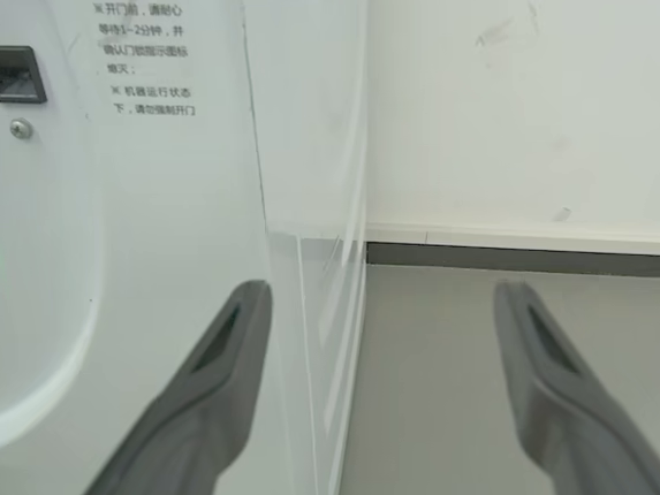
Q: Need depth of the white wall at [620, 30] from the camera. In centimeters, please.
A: 71.3cm
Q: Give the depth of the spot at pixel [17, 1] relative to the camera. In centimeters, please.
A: 21.6cm
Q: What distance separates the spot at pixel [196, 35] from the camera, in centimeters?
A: 19.4cm
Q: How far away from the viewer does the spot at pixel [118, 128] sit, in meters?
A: 0.216m
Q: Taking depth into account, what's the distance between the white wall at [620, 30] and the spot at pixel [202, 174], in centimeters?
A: 69.6cm
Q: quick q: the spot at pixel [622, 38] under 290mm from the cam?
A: No
